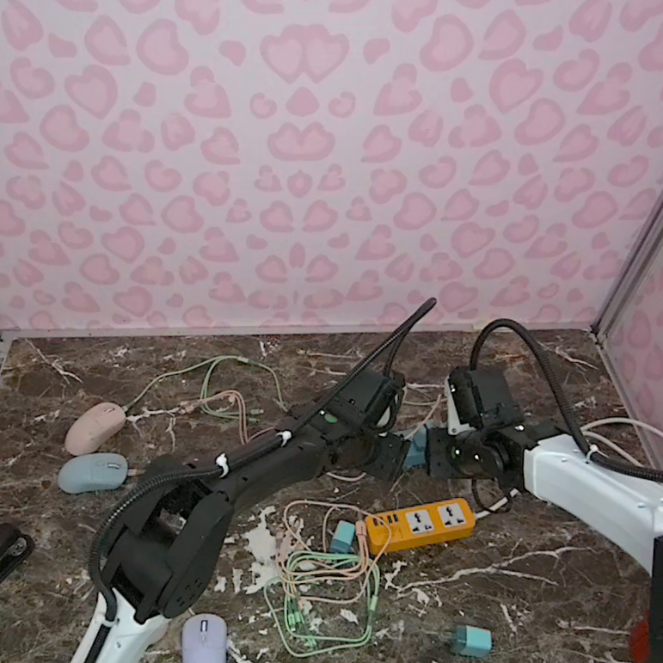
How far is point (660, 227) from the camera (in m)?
1.067
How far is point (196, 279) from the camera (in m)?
1.195
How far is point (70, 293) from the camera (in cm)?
121.7
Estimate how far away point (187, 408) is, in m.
1.122
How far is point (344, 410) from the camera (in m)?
0.797
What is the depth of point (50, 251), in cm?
113.8
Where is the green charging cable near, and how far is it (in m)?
(274, 600), 0.902 m
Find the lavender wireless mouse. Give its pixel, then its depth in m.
(205, 635), 0.843 m
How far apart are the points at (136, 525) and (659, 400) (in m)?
0.982
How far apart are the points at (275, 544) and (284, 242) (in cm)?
51.9
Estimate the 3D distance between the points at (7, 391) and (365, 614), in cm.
73.1
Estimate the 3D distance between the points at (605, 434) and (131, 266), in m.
0.867
